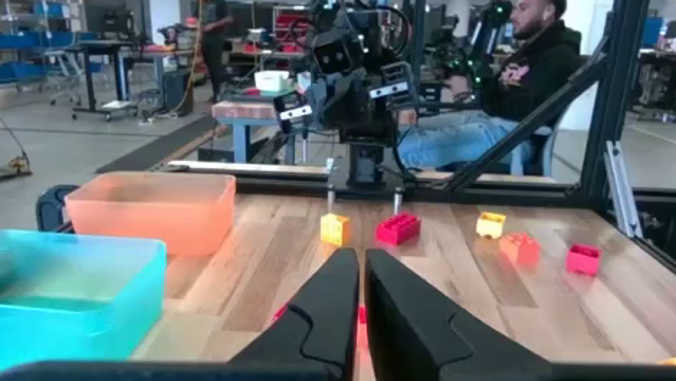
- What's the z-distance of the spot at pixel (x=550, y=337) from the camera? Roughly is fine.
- 17 in
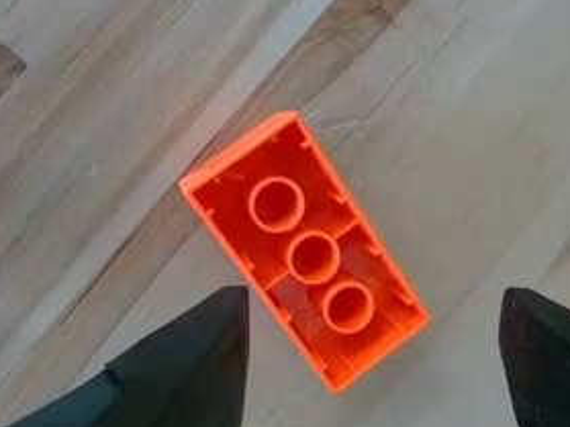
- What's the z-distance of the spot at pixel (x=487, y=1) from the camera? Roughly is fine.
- 7 in
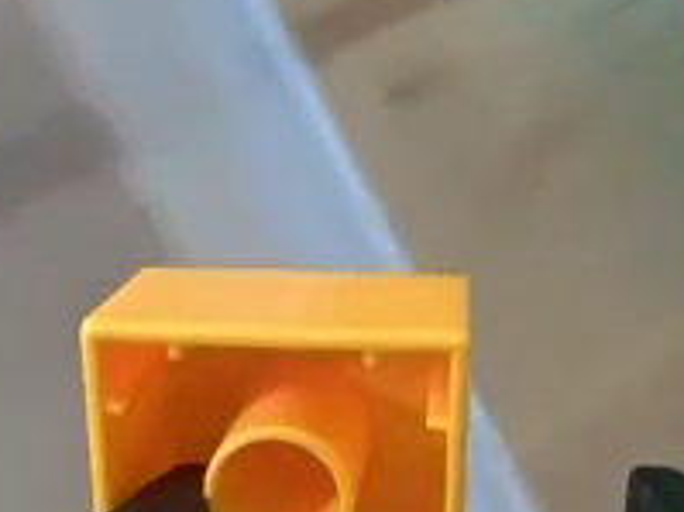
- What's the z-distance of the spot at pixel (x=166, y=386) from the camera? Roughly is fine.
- 4 in
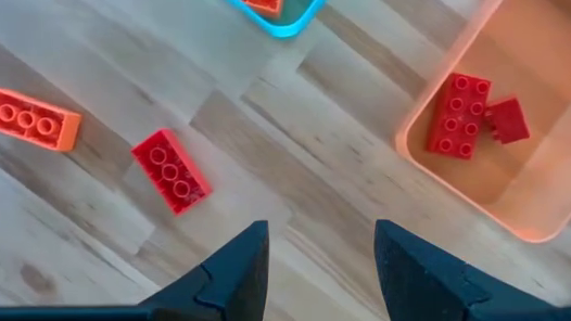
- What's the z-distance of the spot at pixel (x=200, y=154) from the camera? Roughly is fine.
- 12 in
